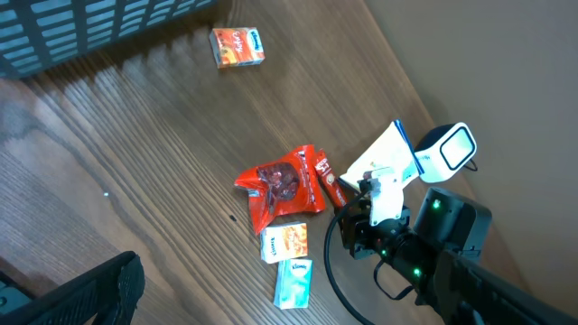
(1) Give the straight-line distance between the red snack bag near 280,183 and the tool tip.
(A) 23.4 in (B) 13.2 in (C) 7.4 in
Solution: B
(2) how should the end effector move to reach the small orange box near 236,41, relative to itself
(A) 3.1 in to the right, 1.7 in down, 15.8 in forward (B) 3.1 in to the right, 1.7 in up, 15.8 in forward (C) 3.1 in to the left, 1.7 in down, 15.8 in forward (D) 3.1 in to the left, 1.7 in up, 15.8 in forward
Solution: D
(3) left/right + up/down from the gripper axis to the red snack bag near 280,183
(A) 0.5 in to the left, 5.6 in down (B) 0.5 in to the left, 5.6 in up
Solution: A
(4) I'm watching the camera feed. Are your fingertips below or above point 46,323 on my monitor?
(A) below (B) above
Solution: B
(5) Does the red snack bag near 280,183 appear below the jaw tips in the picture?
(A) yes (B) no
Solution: B
